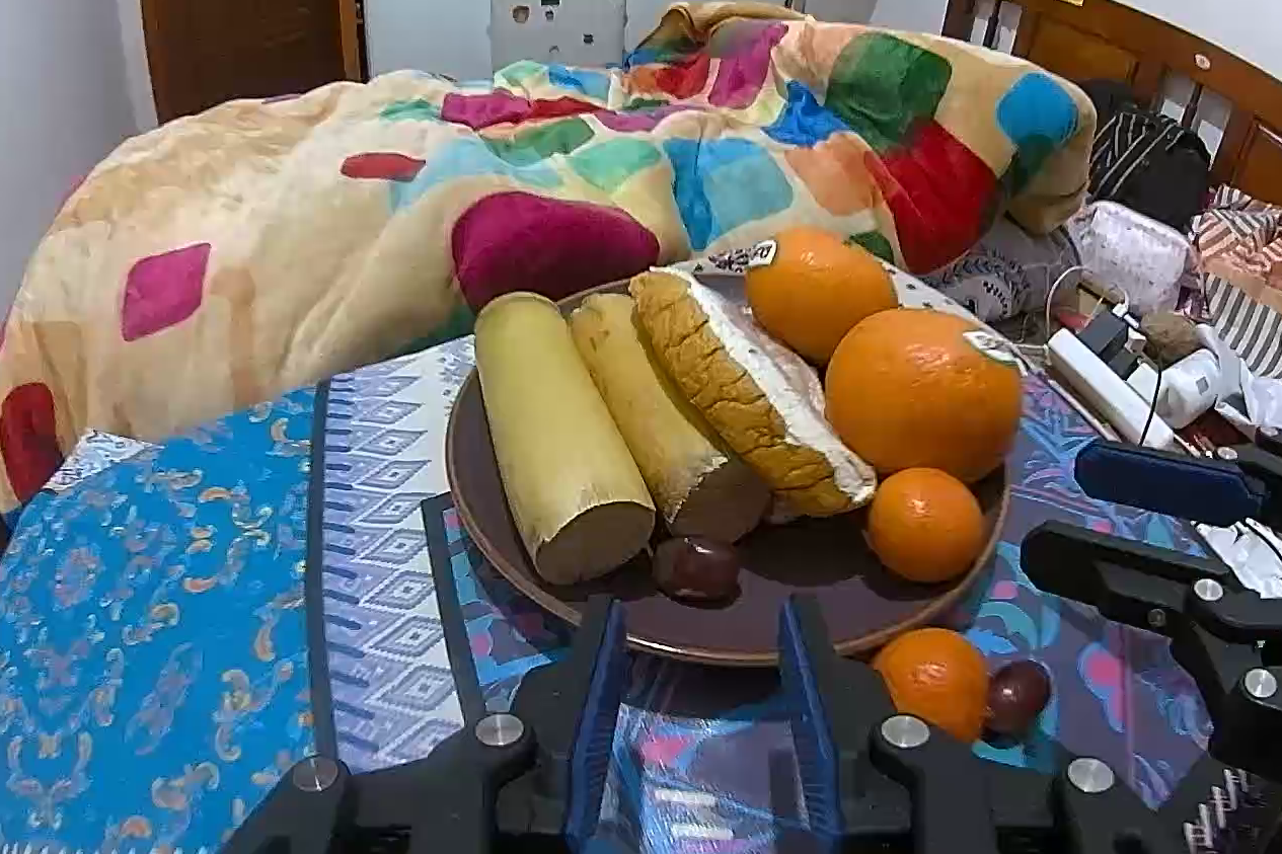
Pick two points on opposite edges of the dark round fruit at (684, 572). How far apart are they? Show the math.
Real size ~ 2.4 cm
Edge pixels: (652, 572), (741, 572)
Size in the image = 741 - 652 = 89 px
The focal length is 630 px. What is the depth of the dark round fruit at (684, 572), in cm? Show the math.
Distance = focal length * real size / size in the image = 630 * 2.4 / 89 = 17.0 cm
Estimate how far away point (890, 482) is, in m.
0.17
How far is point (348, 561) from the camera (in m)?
0.18
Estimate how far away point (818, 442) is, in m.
0.16
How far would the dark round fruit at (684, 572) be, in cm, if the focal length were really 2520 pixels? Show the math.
Distance = focal length * real size / size in the image = 2520 * 2.4 / 89 = 68.0 cm
